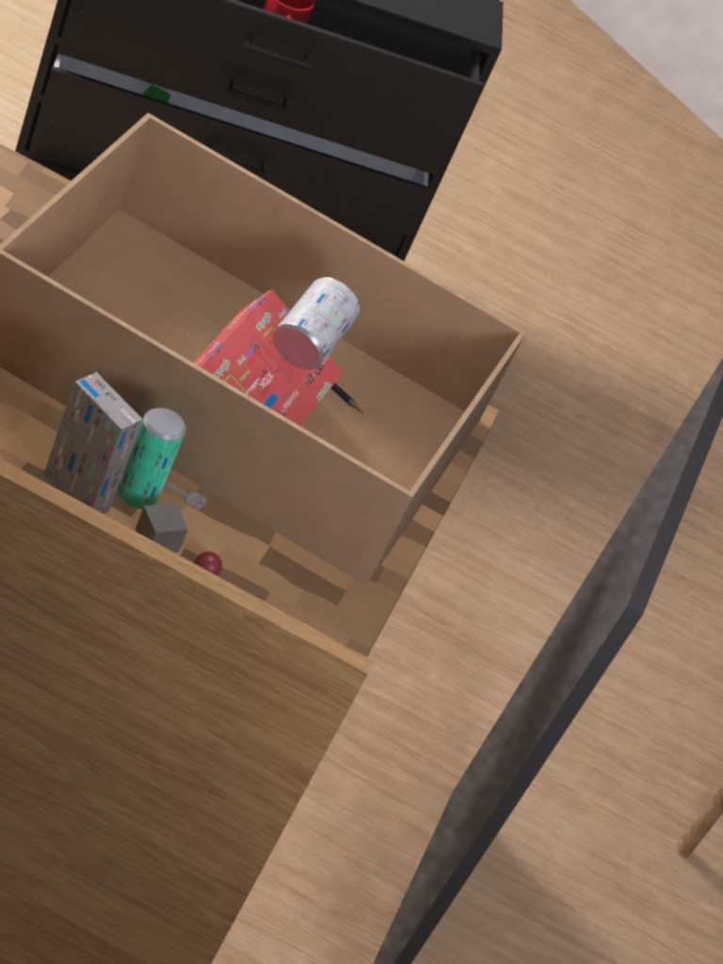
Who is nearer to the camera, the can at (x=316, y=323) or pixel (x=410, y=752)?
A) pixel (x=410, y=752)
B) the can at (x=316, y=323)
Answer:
B
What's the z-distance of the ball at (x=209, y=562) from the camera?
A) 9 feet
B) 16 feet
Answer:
A
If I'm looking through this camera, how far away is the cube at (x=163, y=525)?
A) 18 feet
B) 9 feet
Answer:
B
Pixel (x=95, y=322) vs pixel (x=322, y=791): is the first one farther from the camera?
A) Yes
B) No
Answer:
B
